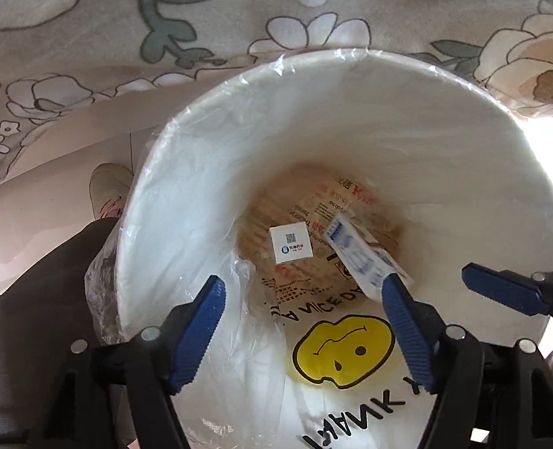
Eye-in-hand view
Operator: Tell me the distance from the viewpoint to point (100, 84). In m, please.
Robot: I'd estimate 0.075m.
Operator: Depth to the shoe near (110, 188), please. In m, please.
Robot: Depth: 0.339m.
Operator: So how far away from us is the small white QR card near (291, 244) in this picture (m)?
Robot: Its depth is about 0.303m.
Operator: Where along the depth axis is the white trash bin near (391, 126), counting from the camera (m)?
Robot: The depth is 0.153m.
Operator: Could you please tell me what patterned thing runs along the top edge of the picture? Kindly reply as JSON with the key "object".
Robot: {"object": "floral fabric"}
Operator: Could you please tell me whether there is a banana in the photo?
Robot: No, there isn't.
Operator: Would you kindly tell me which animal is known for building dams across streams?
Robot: The beaver
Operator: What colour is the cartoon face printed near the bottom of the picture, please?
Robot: Yellow
